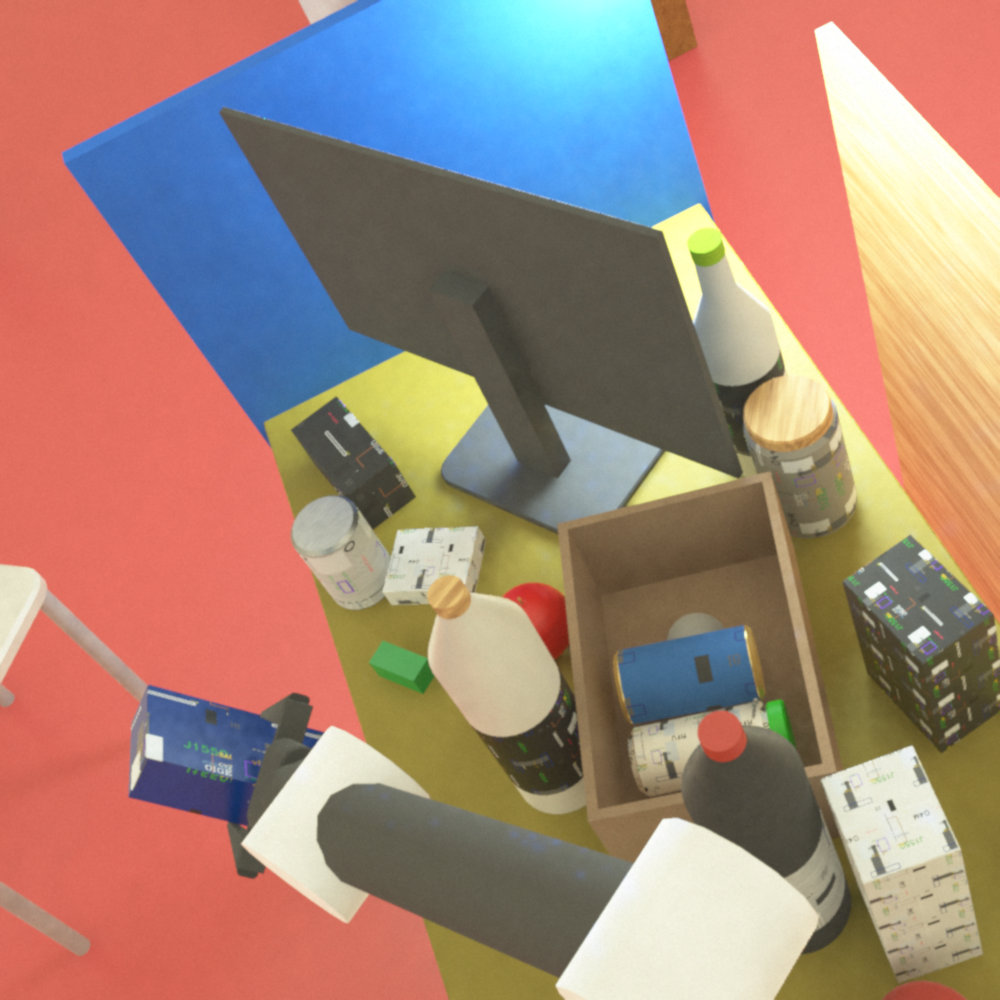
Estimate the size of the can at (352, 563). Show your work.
Physical size ≈ 12.6 cm
Edges: (308, 504), (380, 600)
Size in pixels = sqrt((380 - 308)^2 + (600 - 504)^2) = 120 px
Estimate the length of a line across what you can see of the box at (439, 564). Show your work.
Physical size ≈ 9.5 cm
Edges: (389, 567), (480, 563)
Size in pixels = sqrt((480 - 389)^2 + (567 - 563)^2) = 91 px
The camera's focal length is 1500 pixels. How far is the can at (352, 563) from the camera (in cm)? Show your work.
Distance from the camera = focal length * physical size / size in pixels = 1500 * 12.6 / 120 = 157.5 cm
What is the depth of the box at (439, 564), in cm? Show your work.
Distance from the camera = focal length * physical size / size in pixels = 1500 * 9.5 / 91 = 156.6 cm
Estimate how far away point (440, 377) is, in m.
1.72
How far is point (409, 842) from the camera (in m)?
0.82
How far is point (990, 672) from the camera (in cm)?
121.4
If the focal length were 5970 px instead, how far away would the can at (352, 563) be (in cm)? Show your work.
Distance from the camera = focal length * physical size / size in pixels = 5970 * 12.6 / 120 = 626.9 cm
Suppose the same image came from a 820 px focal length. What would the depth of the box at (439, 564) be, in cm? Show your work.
Distance from the camera = focal length * physical size / size in pixels = 820 * 9.5 / 91 = 85.6 cm
